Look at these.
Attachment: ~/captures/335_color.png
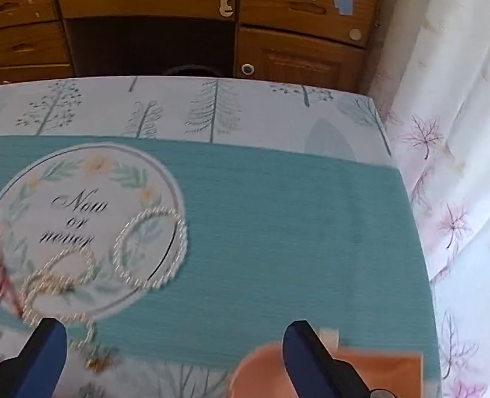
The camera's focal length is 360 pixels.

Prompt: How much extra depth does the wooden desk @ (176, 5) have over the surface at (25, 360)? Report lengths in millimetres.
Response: About 731 millimeters.

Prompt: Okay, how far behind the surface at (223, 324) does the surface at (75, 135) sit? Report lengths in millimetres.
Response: About 114 millimeters.

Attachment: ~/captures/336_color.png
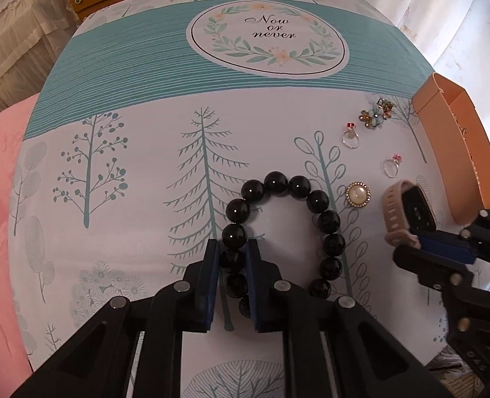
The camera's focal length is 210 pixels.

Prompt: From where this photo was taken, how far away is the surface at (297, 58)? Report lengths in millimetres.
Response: About 182 millimeters.

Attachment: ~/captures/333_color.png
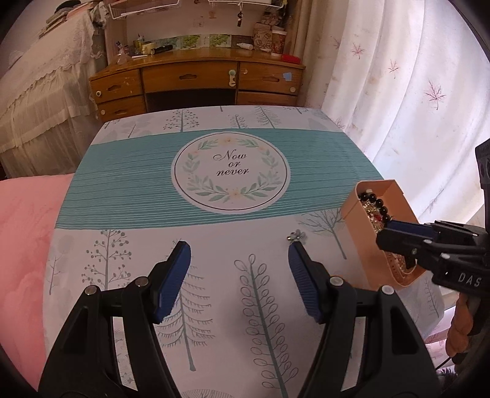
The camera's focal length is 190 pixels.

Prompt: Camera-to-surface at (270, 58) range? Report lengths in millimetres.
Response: About 815 millimeters.

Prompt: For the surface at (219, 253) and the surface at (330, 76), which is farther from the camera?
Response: The surface at (330, 76).

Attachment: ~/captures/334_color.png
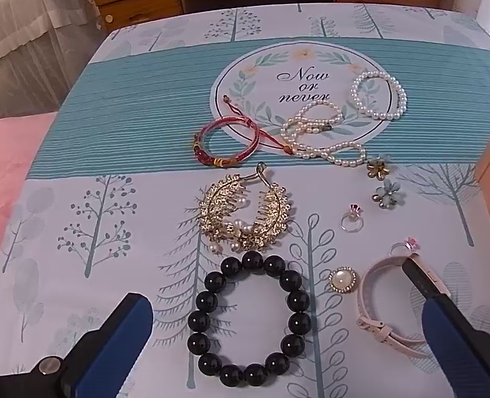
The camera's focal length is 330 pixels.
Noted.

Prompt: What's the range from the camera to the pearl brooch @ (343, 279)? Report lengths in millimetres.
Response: About 218 millimeters.

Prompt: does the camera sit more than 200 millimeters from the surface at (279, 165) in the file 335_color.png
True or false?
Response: True.

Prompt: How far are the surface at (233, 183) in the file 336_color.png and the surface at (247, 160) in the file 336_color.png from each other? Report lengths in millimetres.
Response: About 20 millimeters.

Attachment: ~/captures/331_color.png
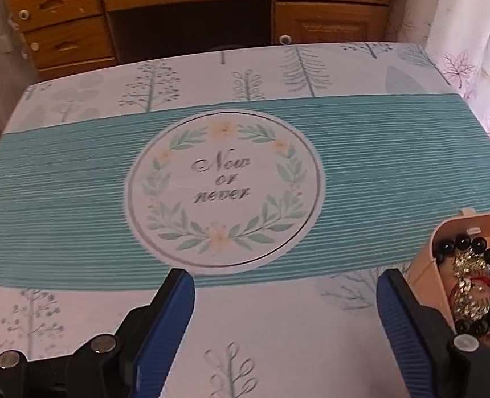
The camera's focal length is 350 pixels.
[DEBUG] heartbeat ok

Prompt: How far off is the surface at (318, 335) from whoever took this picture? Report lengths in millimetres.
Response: About 256 millimeters.

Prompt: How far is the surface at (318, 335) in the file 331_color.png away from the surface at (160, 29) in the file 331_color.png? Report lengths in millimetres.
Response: About 973 millimeters.

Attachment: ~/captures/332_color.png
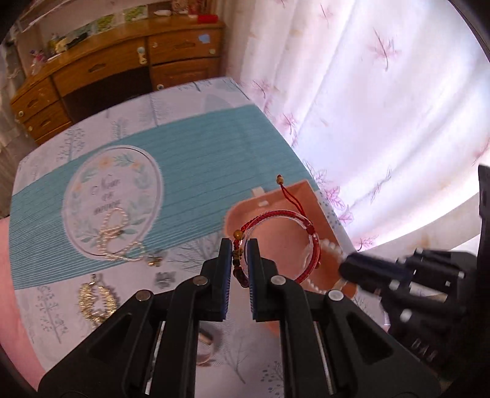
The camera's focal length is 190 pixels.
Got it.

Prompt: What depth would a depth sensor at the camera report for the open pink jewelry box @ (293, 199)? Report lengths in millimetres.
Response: About 276 millimeters.

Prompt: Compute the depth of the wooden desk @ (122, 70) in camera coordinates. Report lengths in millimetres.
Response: About 597 millimeters.

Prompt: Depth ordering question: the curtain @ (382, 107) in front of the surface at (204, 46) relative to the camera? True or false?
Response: True.

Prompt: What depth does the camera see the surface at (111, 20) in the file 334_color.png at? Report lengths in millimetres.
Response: About 1016 millimeters.

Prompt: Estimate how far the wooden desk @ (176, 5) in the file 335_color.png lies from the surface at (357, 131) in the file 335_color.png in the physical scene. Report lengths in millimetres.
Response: About 643 millimeters.

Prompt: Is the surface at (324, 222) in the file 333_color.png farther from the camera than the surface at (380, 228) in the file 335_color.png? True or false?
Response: False.

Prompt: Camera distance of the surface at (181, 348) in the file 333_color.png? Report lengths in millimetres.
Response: About 141 millimeters.

